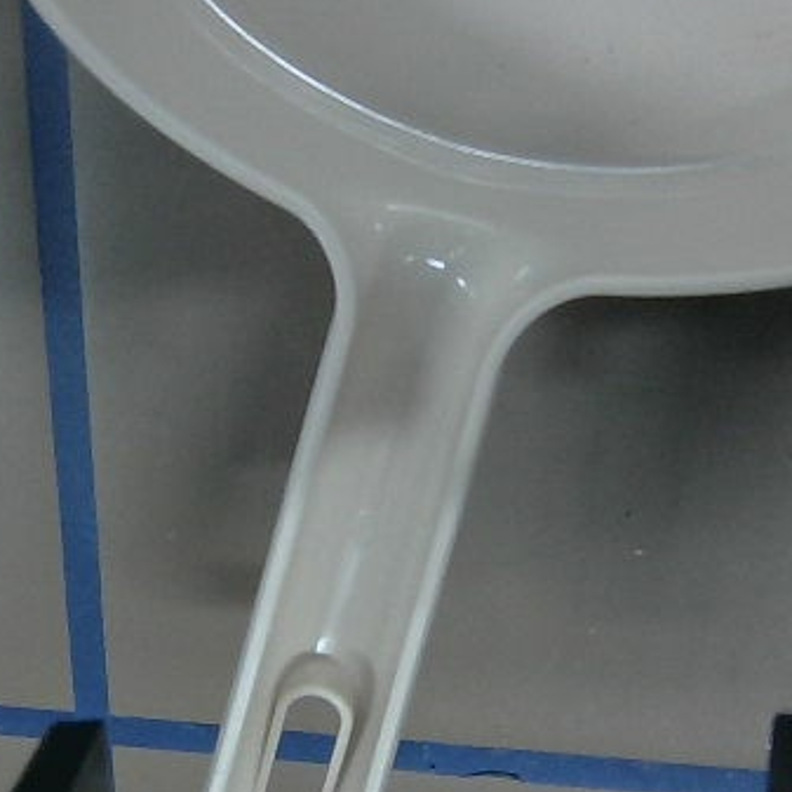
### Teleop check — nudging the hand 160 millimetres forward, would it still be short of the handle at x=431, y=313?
No

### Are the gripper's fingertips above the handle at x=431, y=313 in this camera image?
No

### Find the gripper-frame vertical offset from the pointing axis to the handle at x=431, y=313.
Up: 55 millimetres

